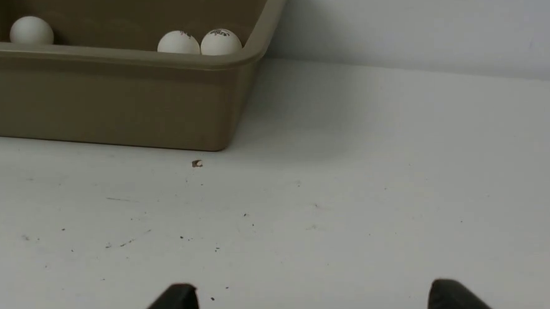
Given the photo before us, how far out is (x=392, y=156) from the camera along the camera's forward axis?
1.490 ft

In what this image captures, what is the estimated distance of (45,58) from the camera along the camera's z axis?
1.315 ft

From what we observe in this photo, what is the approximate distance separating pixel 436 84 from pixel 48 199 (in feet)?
1.222

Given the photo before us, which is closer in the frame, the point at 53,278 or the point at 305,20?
the point at 53,278

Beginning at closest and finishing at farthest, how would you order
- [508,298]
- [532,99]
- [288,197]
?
1. [508,298]
2. [288,197]
3. [532,99]

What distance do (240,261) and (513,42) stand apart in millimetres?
380

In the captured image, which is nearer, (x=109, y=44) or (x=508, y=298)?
(x=508, y=298)

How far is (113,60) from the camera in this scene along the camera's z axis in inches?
15.35

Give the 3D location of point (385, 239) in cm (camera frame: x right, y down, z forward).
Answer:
(7.3, 5.6, 36.9)

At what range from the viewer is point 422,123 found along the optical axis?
498 mm

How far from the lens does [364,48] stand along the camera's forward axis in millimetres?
597

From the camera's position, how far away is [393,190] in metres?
0.414

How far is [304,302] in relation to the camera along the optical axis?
323 millimetres

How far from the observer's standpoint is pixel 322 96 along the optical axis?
0.545 metres

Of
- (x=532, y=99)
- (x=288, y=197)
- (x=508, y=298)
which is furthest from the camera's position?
(x=532, y=99)

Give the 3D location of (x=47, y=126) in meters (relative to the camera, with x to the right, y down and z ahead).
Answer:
(-0.182, -0.022, 0.464)

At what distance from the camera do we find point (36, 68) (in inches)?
16.51

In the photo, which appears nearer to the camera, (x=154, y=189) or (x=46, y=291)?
(x=46, y=291)

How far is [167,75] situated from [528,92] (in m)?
0.353

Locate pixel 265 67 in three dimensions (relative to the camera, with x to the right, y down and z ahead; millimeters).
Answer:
(-10, -92, 604)

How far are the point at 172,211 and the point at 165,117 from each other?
0.259 ft

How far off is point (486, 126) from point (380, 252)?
199 mm

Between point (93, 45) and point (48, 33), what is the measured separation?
0.147 ft
